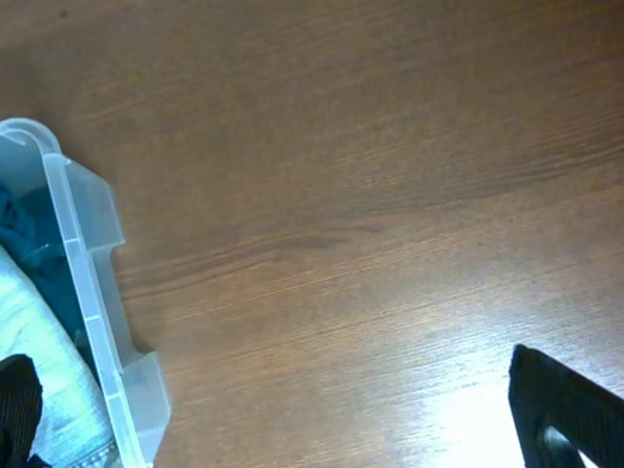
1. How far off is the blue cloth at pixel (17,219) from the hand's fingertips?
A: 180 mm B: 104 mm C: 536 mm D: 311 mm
D
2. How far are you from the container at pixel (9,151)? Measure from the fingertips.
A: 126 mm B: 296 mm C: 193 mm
B
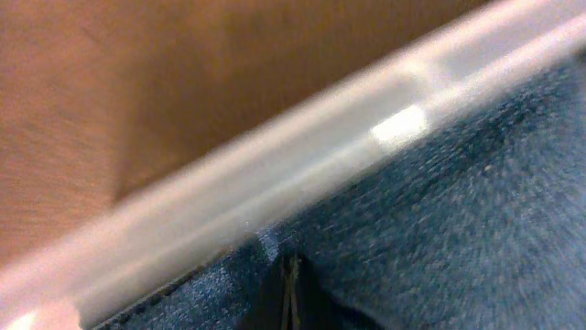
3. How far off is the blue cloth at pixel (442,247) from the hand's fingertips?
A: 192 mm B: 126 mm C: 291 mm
B
